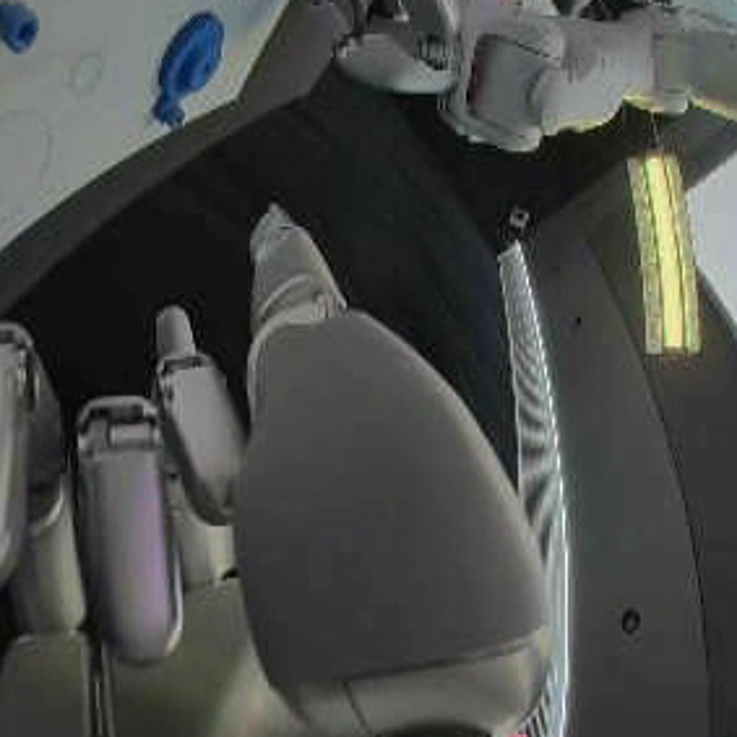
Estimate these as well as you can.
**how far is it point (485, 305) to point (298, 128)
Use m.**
1.538 m

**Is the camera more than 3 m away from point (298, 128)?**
Nope

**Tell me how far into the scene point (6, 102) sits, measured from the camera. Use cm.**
8.0 cm

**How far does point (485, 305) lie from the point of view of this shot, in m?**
2.368 m

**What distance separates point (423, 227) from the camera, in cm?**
202.4 cm

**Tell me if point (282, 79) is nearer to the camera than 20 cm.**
Nope

